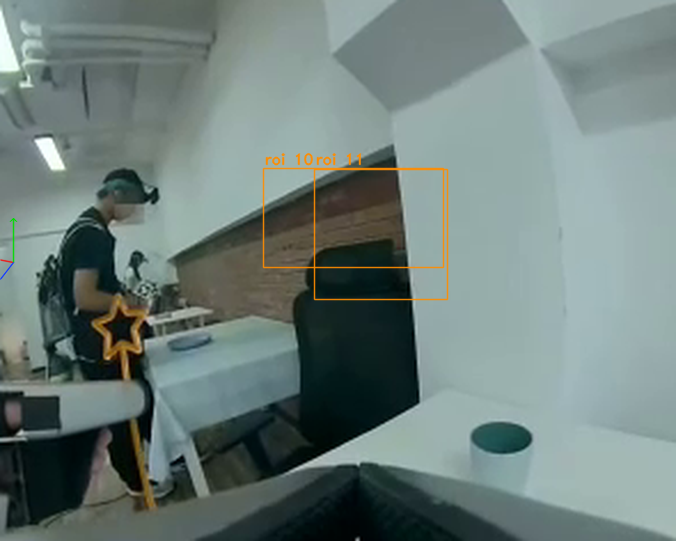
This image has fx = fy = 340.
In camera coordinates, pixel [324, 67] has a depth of 46.1 in.
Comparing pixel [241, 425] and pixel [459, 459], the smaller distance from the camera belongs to pixel [459, 459].
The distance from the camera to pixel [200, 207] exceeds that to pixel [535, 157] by 87.7 in.
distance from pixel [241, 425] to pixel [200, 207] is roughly 87.2 in
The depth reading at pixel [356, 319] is 43.7 in.
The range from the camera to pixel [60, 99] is 101.4 in.
